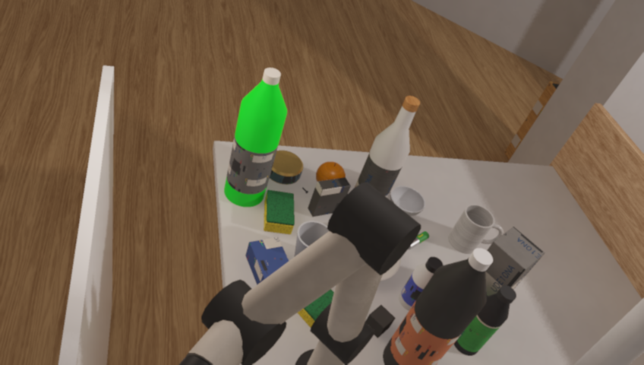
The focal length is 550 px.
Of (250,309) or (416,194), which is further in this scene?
(416,194)

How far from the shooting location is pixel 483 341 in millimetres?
1014

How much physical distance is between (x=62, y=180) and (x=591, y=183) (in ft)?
5.63

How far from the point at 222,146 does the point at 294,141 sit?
119.6 cm

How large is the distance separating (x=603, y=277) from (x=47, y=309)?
1513 millimetres

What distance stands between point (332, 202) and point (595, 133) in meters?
0.76

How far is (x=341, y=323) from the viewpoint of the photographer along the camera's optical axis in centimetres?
73.5

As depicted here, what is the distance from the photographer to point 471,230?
119.4 cm

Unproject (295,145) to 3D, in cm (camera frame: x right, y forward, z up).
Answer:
(-12.0, 245.1, 16.3)

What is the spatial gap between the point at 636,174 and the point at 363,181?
67.6cm

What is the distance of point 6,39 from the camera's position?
2.45 m

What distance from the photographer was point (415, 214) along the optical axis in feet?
4.10

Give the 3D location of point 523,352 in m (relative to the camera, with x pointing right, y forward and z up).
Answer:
(0.397, 1.088, -0.334)

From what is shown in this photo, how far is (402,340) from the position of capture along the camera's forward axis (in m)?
0.93

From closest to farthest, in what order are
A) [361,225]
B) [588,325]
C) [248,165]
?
[361,225] → [248,165] → [588,325]

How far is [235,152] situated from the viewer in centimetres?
108.7

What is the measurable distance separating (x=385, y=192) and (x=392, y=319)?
0.952 feet

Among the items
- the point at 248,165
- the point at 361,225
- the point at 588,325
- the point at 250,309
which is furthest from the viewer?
the point at 588,325

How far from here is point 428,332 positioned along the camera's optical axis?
87.0cm

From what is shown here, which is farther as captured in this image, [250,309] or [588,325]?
[588,325]

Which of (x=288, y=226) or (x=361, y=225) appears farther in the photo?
(x=288, y=226)

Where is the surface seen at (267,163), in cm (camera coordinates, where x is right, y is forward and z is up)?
(-10.8, 109.7, 3.8)

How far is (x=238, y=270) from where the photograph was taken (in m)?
1.05
